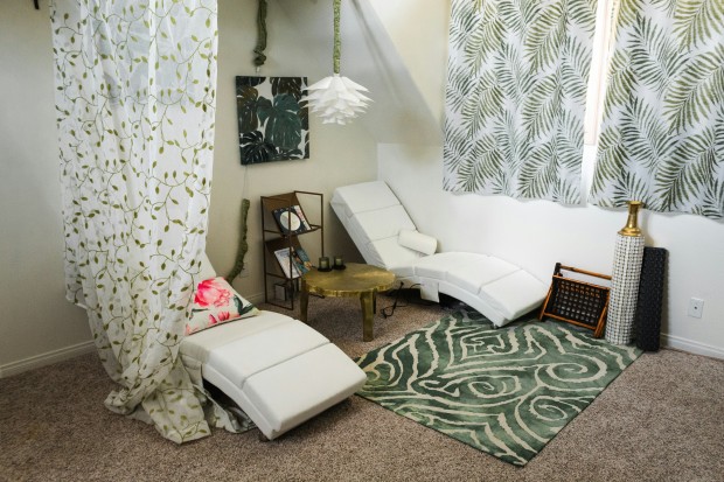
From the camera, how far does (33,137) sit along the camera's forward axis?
2990 mm

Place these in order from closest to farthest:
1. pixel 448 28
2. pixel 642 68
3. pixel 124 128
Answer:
1. pixel 124 128
2. pixel 642 68
3. pixel 448 28

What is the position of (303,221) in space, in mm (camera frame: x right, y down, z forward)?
(-446, -150, 4172)

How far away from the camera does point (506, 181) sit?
400 centimetres

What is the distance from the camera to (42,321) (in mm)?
3174

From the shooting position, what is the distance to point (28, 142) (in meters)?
2.98

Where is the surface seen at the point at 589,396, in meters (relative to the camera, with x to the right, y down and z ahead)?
(1.16, 0.80, 2.83)

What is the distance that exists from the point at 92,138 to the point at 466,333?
8.08ft

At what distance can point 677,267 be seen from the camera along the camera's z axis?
334 cm

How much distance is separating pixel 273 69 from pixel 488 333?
244 cm

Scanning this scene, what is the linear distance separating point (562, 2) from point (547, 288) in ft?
6.18

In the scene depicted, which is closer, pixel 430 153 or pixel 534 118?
pixel 534 118

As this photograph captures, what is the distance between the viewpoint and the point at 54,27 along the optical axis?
2748 millimetres

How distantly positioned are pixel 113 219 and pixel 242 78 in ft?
5.38

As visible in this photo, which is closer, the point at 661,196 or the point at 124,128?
the point at 124,128

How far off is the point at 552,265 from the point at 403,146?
1.58 meters

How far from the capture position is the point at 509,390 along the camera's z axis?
2893 mm

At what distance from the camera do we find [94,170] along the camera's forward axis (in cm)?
273

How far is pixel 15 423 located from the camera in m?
2.62

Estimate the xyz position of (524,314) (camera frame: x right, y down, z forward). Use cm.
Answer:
(111, 50, 377)

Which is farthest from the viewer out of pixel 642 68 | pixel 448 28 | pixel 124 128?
pixel 448 28

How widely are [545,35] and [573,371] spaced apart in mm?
2091
